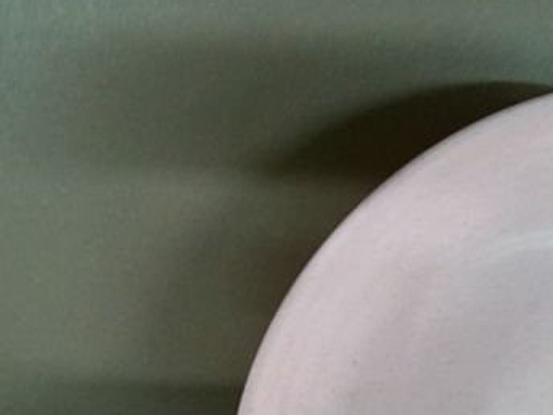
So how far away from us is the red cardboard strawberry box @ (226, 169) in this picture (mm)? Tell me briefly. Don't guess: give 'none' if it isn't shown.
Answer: none
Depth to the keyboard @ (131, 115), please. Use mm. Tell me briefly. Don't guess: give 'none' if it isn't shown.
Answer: none
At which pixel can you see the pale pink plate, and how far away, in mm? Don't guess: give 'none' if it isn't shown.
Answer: (528, 369), 175mm
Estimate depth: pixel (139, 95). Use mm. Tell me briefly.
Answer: In camera coordinates, pixel (139, 95) has a depth of 159mm.
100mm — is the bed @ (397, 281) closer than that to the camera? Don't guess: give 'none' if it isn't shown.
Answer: none
